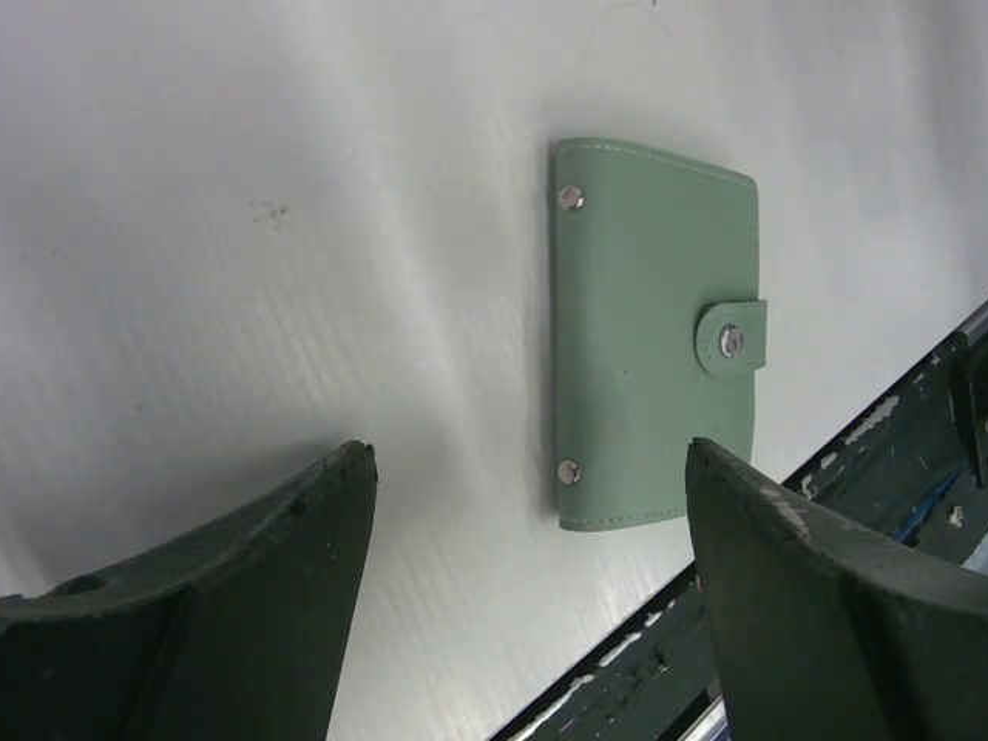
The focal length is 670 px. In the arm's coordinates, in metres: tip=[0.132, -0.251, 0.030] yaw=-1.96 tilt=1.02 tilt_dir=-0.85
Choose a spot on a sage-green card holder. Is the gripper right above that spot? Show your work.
Sage-green card holder: pixel (658, 340)
Spot straight below the gripper: (470, 445)
Gap right in the image ≈ 0.053 m
Gap up in the image ≈ 0.027 m
Image right, in the arm's axes = (cos(yaw), sin(yaw)) = (cos(-1.96), sin(-1.96)) = (-0.379, -0.925)
Image up, in the arm's axes = (-sin(yaw), cos(yaw)) = (0.925, -0.379)
Move = gap right × image right + gap up × image up = 0.053 × (-0.379, -0.925) + 0.027 × (0.925, -0.379) = (0.005, -0.059) m
Target = tip + move = (0.132, -0.251) + (0.005, -0.059) = (0.137, -0.310) m
Distance to move = √(0.005² + (-0.059)²) = 0.059 m
Lined up (within 0.02 m)? 0.059 ≥ 0.02, so no
